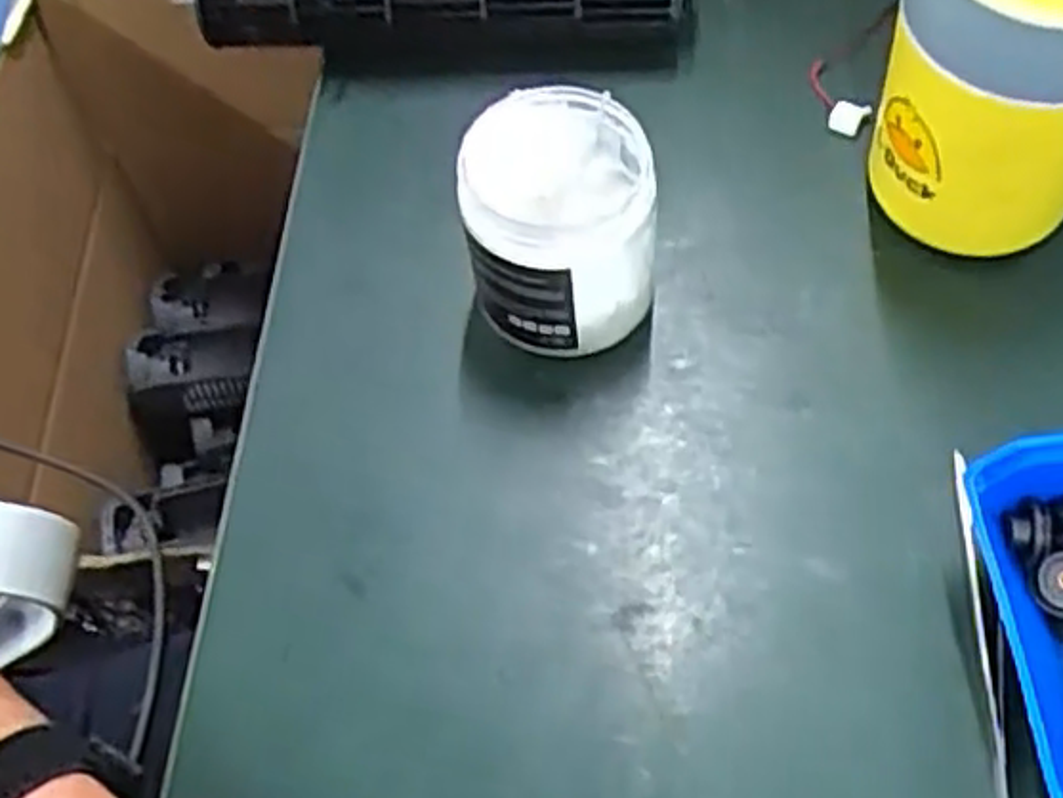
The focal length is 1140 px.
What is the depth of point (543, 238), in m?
0.418
